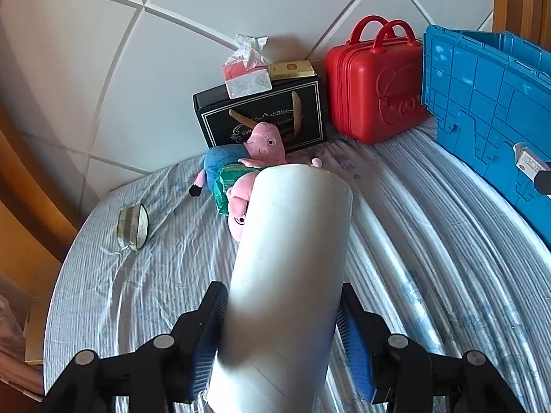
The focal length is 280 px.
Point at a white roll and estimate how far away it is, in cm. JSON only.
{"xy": [287, 278], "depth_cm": 9.1}
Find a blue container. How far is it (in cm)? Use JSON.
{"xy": [491, 94], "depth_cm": 34.3}
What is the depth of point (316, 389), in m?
0.085
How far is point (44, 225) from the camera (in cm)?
59.3
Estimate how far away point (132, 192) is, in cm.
68.0
